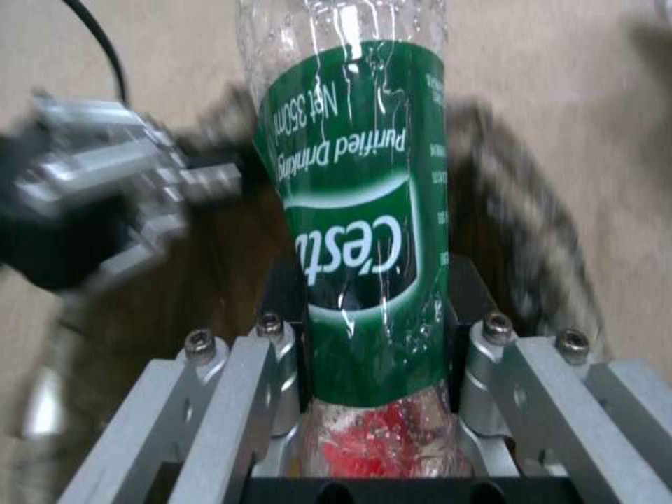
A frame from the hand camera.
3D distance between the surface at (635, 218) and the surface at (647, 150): 0.110 meters
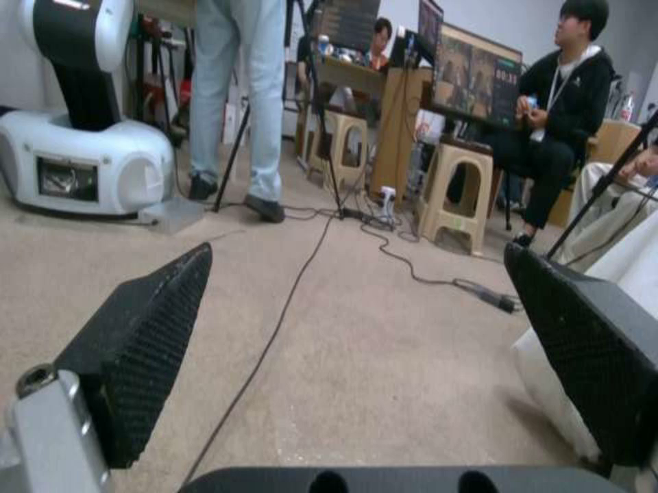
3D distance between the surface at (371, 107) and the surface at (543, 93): 1.120 meters
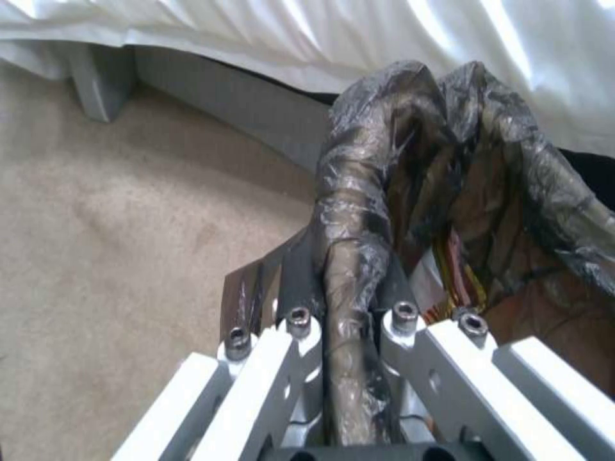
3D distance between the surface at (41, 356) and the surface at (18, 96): 0.489 meters
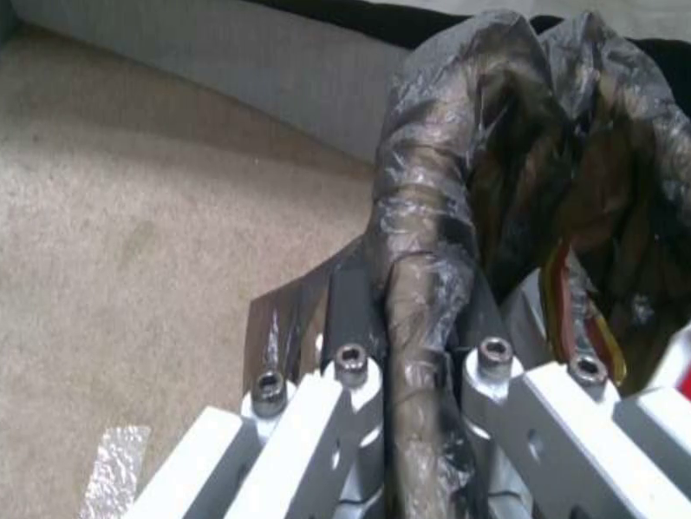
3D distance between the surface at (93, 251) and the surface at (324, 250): 0.310 meters
